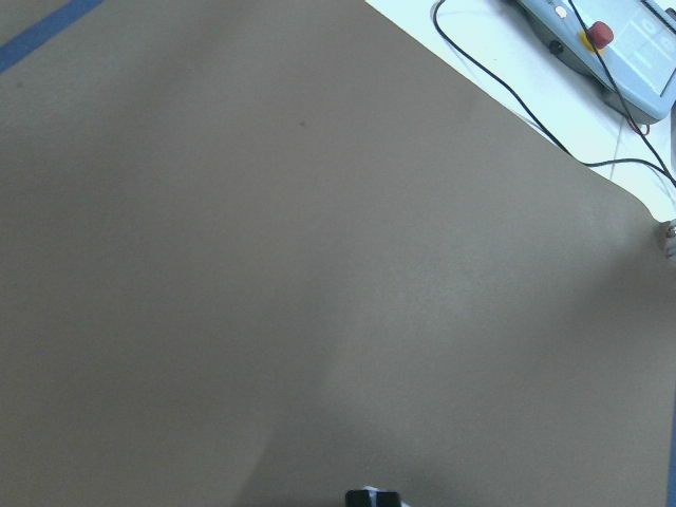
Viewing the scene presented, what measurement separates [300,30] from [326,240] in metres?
0.135

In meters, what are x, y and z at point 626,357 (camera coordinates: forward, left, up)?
(0.288, -0.169, -0.060)

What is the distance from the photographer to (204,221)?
0.722ft

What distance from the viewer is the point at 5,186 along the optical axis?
0.193 metres

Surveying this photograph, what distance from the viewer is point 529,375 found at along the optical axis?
10.05 inches

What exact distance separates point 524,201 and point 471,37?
12.12 inches

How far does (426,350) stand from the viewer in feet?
0.781

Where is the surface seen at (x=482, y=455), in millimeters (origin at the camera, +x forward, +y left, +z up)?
(228, -67, -93)

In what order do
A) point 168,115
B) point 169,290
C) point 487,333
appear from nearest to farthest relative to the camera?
point 169,290, point 168,115, point 487,333

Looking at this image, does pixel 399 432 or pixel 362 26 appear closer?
pixel 399 432

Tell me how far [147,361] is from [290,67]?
177 millimetres

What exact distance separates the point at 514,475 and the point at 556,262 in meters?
0.129

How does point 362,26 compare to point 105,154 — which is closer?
point 105,154

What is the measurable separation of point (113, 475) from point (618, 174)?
0.564m

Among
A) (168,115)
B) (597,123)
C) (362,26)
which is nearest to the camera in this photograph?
(168,115)

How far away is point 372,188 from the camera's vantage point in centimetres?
26.4

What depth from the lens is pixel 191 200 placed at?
222 mm

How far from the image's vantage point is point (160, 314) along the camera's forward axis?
0.648ft

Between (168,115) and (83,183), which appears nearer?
(83,183)

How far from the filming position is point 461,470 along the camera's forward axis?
0.725 ft

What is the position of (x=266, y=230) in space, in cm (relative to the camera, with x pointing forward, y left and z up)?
(23.1, 3.4, 1.2)

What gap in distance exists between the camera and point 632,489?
25.1cm

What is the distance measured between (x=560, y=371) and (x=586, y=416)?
0.086 feet
